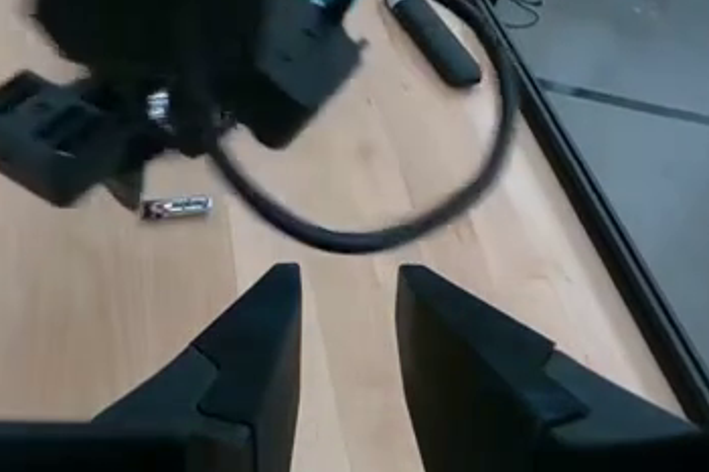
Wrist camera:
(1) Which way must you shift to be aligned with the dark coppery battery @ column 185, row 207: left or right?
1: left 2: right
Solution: 1
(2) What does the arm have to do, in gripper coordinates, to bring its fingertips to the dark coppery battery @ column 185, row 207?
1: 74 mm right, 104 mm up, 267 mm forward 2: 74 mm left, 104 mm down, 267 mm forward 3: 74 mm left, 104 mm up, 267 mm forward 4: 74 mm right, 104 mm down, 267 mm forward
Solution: 2
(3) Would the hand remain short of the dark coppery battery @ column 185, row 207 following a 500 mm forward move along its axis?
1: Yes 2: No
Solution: 2
